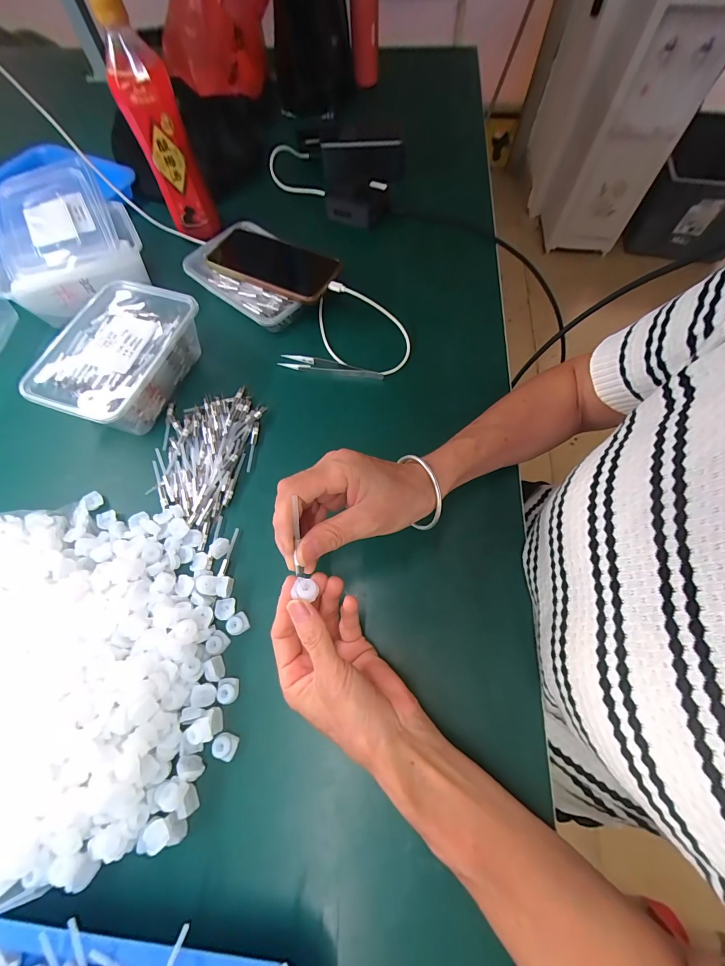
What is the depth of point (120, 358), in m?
0.363
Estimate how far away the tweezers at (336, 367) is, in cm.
42.2
